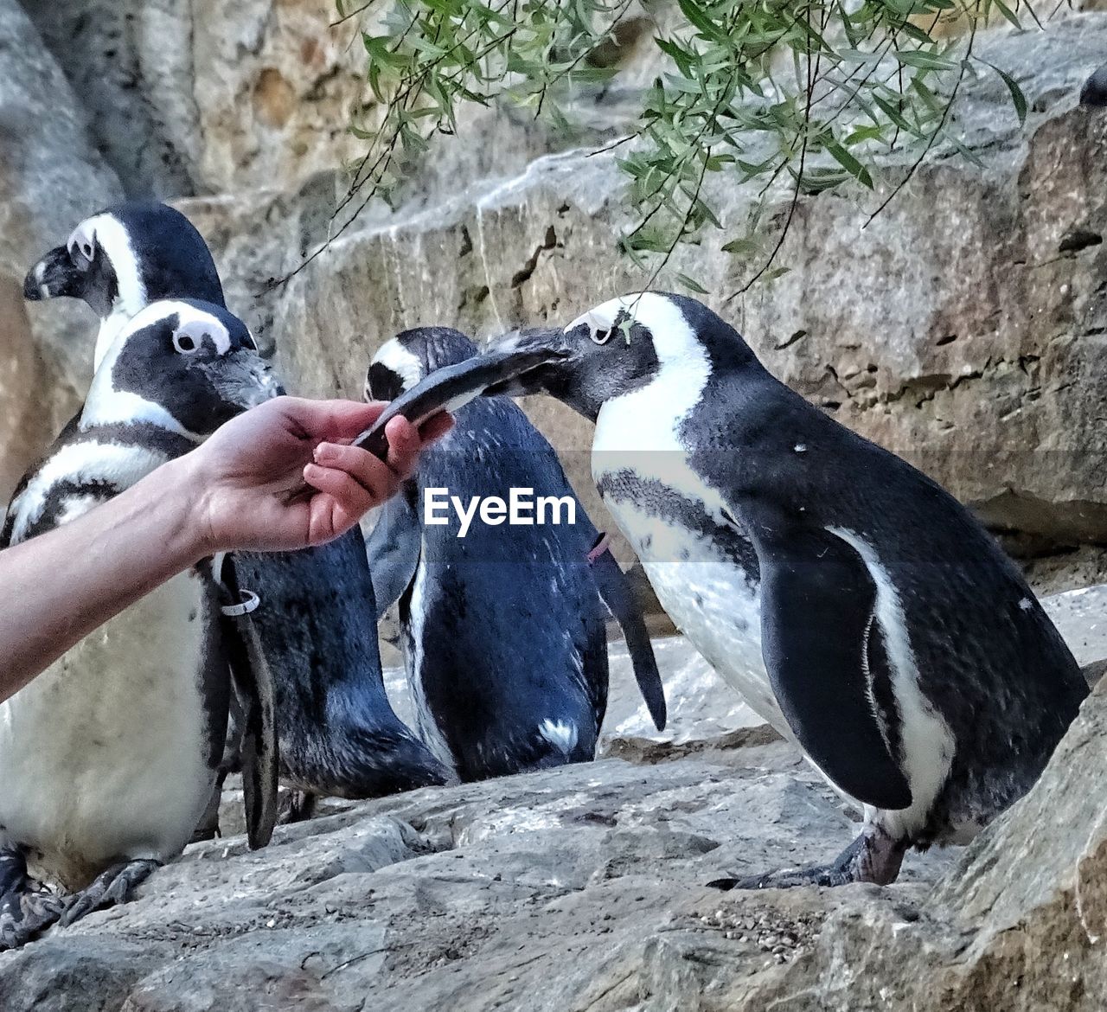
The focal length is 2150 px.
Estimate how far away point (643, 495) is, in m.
1.614
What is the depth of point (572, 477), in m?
1.778
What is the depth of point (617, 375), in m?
1.663
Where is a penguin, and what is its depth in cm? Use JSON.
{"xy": [814, 576], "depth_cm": 150.4}
